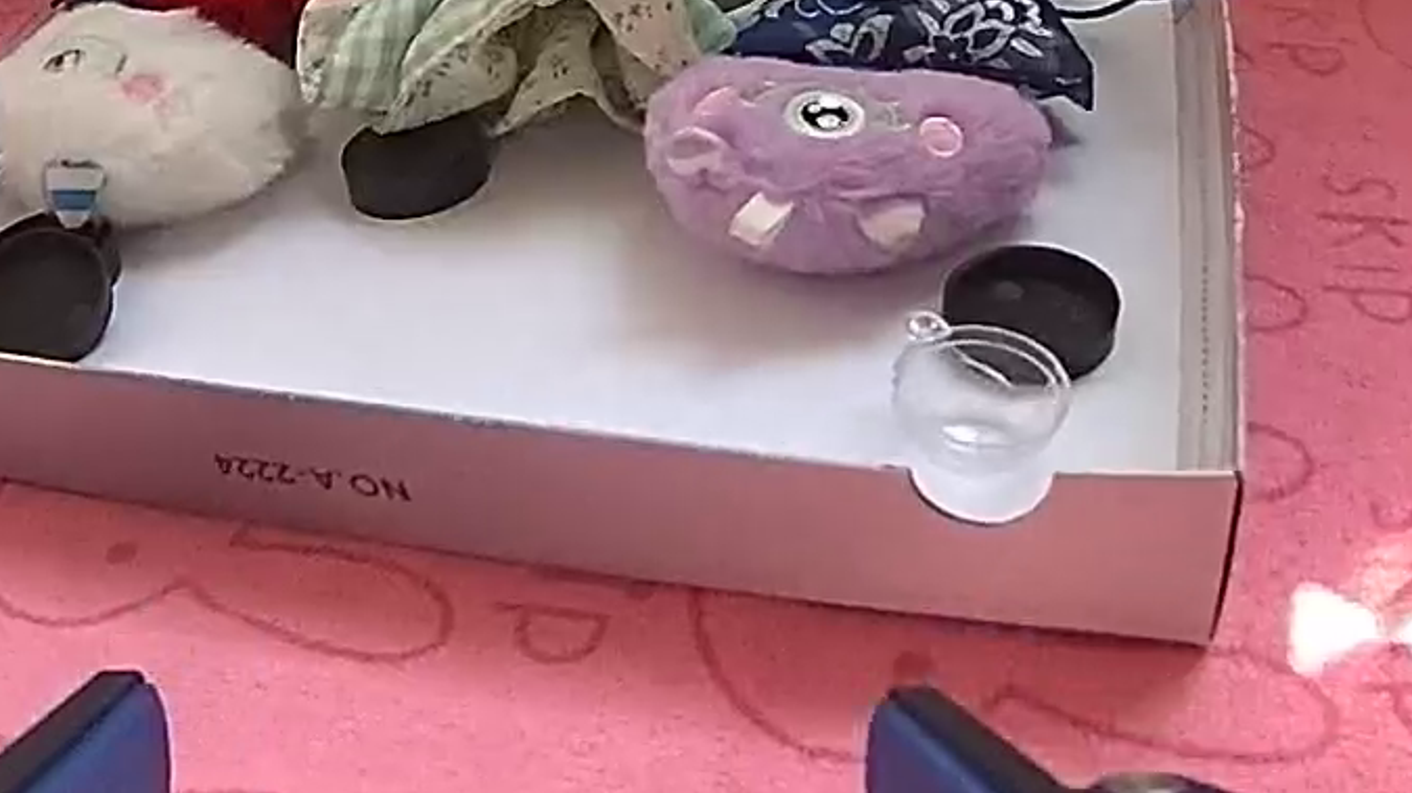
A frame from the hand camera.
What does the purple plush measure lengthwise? Around 3.0 in, longest side.
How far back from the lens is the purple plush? Maybe 11.2 in.
